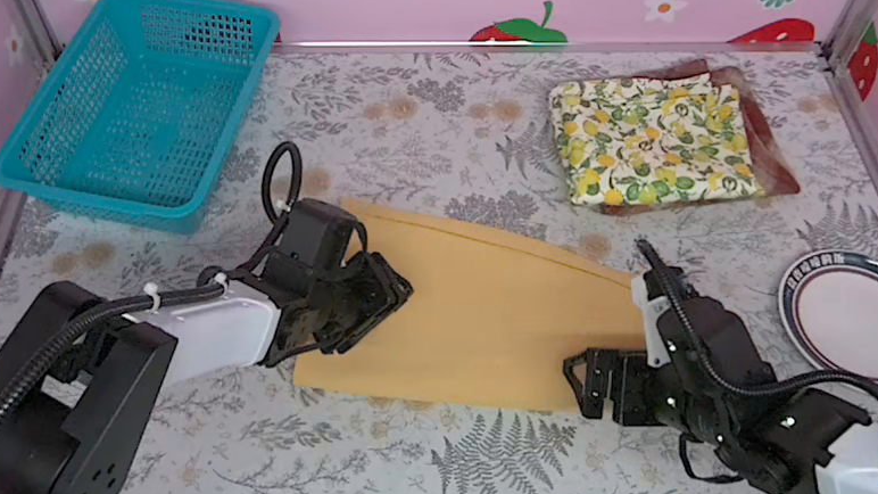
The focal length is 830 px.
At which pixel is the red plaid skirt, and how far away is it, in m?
(773, 174), 1.076 m
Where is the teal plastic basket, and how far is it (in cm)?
(138, 121), 115.8 cm
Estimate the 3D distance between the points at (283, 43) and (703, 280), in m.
0.687
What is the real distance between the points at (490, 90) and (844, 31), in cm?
54.0
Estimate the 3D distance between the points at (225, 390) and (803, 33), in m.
0.990
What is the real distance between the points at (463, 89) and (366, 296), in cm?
42.7
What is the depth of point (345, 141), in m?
1.138
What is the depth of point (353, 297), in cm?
84.5
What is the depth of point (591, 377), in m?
0.775
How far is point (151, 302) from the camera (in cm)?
54.7
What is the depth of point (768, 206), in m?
1.073
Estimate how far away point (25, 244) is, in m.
1.031
